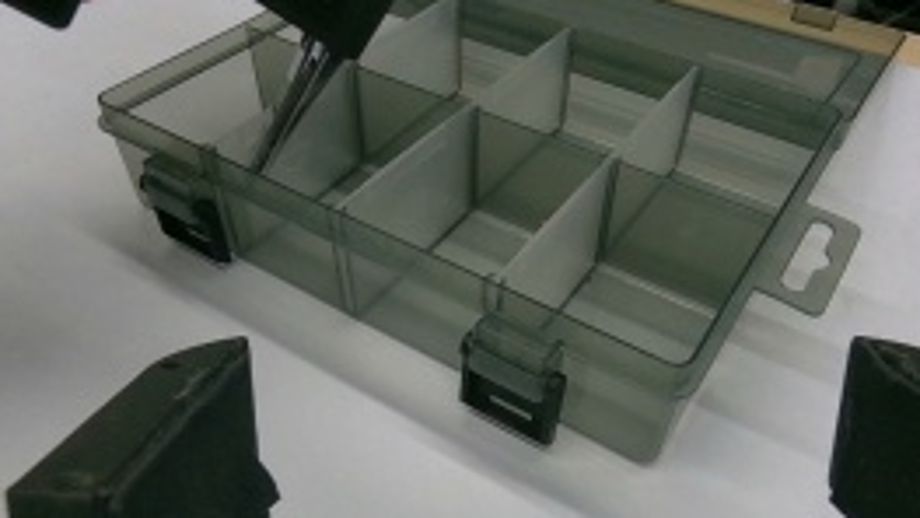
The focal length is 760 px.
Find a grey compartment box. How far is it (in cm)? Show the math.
Location: (529, 187)
Edge pixels: (120, 84), (846, 269)
Size in pixels = √((846 − 120)² + (269 − 84)²) = 749 px
True size ≈ 22.2 cm
Depth = focal length × true size / size in pixels = 760 × 22.2 / 749 = 22.5 cm
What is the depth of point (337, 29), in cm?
18.2
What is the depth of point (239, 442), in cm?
8.4
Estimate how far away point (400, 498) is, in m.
0.187
